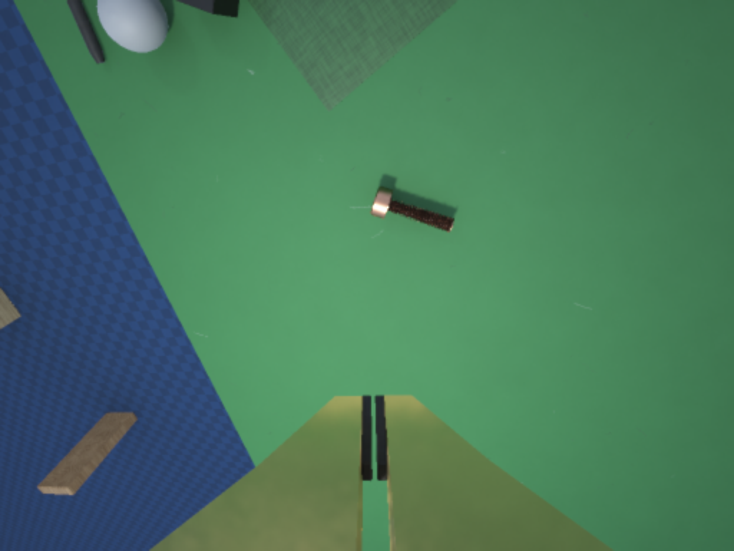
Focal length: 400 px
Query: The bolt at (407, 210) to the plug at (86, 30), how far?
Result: about 26.0cm
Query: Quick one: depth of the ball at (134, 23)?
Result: about 24.6cm
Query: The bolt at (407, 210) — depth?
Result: about 29.4cm
